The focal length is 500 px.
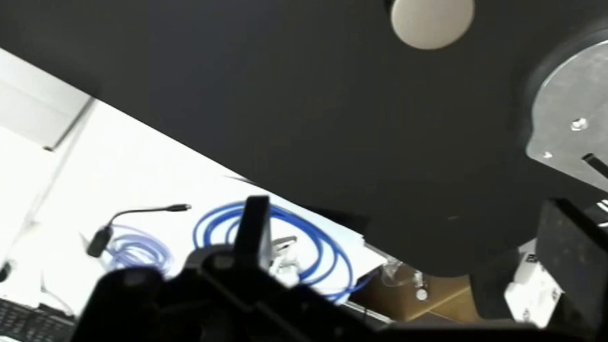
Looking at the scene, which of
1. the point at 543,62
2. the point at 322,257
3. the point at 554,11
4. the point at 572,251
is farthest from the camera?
the point at 322,257

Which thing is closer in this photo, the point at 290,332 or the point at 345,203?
the point at 290,332

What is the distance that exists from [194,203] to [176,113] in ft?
0.58

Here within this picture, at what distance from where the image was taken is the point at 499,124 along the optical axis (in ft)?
1.75

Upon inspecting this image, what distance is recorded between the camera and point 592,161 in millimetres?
535

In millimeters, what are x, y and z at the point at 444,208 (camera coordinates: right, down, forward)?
(181, 48, 640)

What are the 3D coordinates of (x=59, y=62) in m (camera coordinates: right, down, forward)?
(-0.263, -0.118, 0.540)

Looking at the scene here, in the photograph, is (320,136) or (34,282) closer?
(320,136)

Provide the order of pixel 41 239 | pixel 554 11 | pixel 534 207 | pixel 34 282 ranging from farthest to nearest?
pixel 34 282
pixel 41 239
pixel 534 207
pixel 554 11

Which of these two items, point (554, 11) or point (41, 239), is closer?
point (554, 11)

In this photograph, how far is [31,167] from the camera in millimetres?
531

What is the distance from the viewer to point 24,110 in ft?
1.69

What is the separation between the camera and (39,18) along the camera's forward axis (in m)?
0.50

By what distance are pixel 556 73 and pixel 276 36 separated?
0.27 metres

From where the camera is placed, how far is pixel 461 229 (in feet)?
2.19

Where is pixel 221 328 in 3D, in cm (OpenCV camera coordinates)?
(-1.9, 3.6, 11.7)

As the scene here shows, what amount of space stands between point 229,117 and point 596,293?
1.569 ft

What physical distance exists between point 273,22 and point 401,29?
17.2cm

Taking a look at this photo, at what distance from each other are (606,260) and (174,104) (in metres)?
0.50

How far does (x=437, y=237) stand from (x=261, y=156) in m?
0.27

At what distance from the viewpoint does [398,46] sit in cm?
47.9

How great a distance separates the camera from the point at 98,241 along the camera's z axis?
0.78 m

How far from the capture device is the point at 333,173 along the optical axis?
615 millimetres
